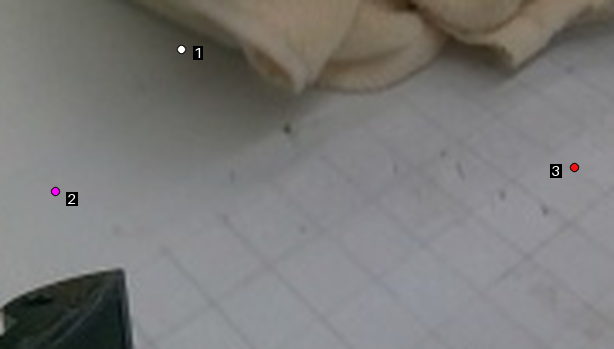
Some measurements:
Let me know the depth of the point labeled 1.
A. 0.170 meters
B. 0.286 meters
B. 0.286 meters
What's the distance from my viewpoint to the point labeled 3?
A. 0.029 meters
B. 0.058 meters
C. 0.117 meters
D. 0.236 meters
D. 0.236 meters
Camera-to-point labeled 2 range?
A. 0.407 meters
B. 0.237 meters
B. 0.237 meters
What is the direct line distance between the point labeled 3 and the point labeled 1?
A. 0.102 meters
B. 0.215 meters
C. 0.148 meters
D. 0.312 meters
C. 0.148 meters
